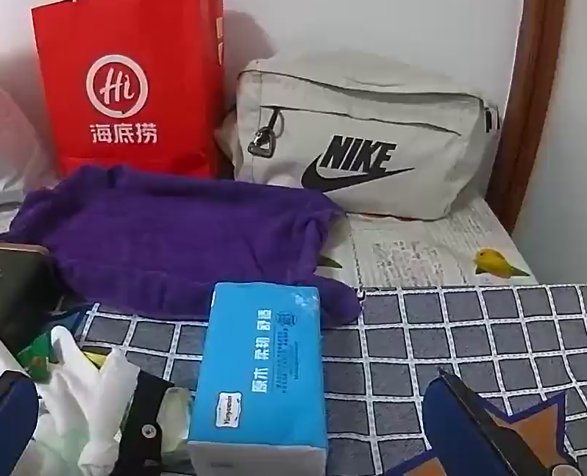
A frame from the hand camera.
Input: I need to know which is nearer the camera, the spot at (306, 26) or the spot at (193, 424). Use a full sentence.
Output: In the depth comparison of the spot at (306, 26) and the spot at (193, 424), the closer one is the spot at (193, 424).
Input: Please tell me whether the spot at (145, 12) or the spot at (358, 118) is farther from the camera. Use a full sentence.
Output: Of the spot at (145, 12) and the spot at (358, 118), the camera is farther from the spot at (358, 118).
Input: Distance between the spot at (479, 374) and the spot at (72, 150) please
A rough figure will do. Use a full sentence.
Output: Going straight from the spot at (479, 374) to the spot at (72, 150) covers 57 cm.
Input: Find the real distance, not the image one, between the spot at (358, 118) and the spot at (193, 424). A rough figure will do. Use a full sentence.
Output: Measured point to point, the spot at (358, 118) and the spot at (193, 424) are 42 cm apart.
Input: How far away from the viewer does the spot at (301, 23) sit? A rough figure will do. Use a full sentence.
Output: The estimated depth of the spot at (301, 23) from the camera is 61 cm.
